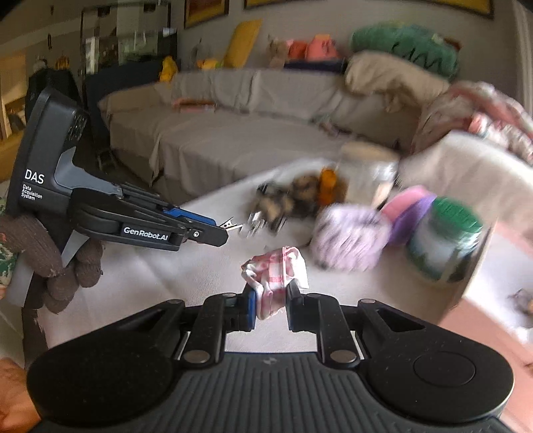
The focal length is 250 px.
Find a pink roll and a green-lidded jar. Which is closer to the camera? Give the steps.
Pink roll: at (350, 235), depth ≈ 22.7 cm
Green-lidded jar: at (445, 239), depth ≈ 20.3 cm
Comparison: 20.3 < 22.7
Answer: green-lidded jar
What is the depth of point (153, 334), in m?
0.062
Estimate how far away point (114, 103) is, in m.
1.617
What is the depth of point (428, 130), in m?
0.572
